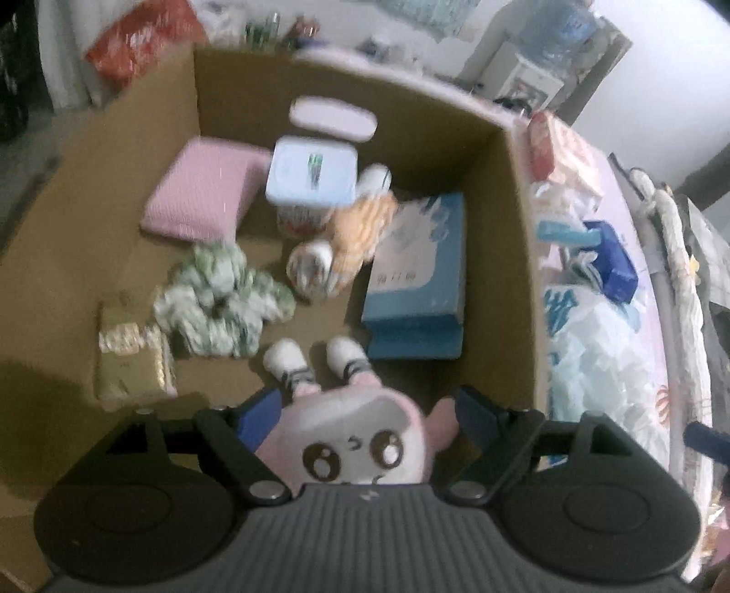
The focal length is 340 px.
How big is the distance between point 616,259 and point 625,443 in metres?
0.363

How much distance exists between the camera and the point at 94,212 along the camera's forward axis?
168 mm

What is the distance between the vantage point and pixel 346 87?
24.4cm

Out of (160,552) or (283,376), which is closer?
(160,552)

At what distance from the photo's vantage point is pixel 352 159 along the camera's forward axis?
249 millimetres

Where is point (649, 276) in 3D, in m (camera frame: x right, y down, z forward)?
(0.481, -0.060, 0.449)

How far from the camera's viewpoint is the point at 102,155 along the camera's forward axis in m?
0.156

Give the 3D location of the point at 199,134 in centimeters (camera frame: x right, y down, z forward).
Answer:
(-17.5, -17.8, 28.3)

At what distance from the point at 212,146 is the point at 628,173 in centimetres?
76.7

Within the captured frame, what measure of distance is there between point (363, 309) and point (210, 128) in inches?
9.54

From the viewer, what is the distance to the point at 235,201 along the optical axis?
24.3cm

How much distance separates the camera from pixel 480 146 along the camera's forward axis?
0.270 m

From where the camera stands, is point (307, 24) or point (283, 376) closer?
point (283, 376)

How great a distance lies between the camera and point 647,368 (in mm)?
183

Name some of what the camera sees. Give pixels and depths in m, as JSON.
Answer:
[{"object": "blue carton", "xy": [418, 283], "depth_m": 0.242}, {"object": "pink-and-white plush doll", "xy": [361, 438], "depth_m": 0.150}, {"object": "small yellowish packet", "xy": [130, 361], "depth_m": 0.179}, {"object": "light blue lidded tub", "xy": [313, 171], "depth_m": 0.238}, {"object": "pink folded cloth", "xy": [201, 196], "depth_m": 0.236}, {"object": "orange-and-white plush toy", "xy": [347, 237], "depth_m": 0.234}]

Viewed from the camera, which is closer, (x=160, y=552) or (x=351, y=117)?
(x=160, y=552)

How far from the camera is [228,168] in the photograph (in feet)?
0.825

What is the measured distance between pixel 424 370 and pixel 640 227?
0.564 m
